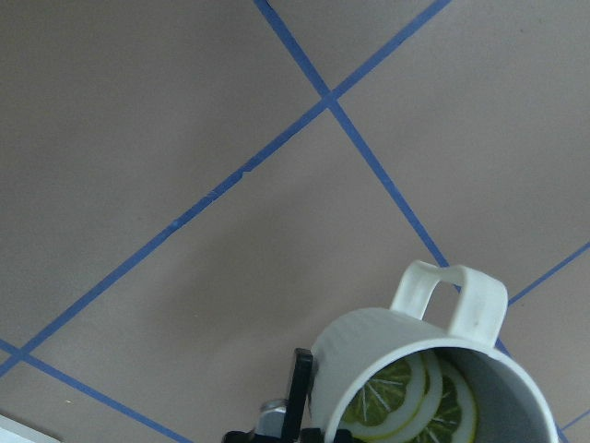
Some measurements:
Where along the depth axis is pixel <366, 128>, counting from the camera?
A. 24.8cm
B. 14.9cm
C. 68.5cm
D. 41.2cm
D

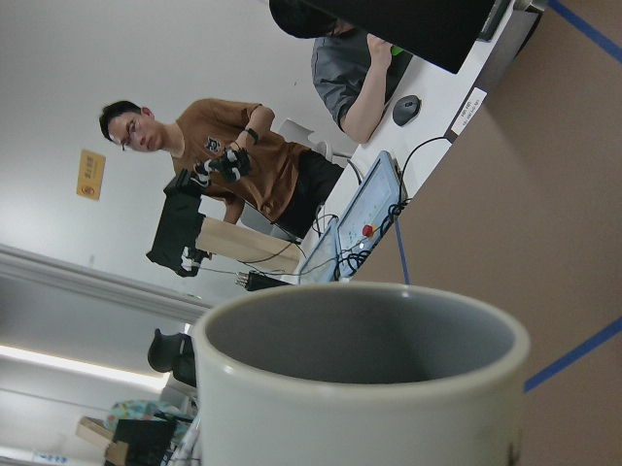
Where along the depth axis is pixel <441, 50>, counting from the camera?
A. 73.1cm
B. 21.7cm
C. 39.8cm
A

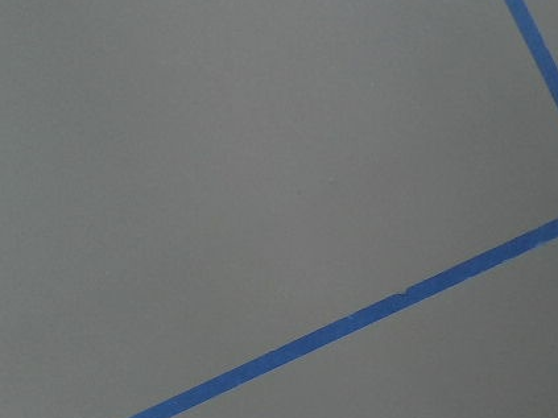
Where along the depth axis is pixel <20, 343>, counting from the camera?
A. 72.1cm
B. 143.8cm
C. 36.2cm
C

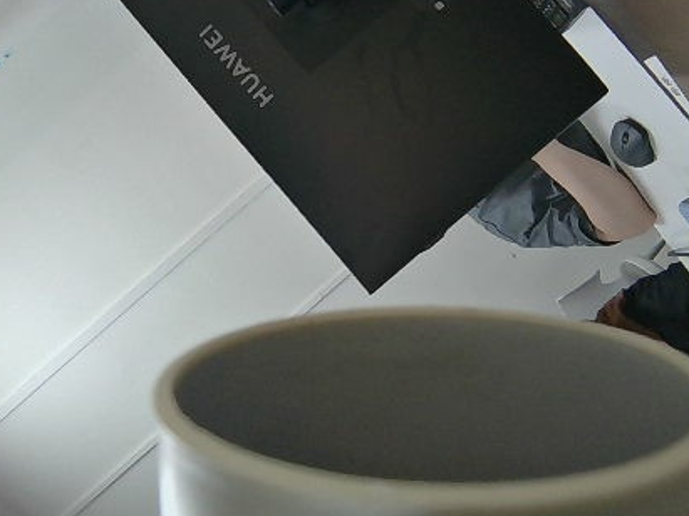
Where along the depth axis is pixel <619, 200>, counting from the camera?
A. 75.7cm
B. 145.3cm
B

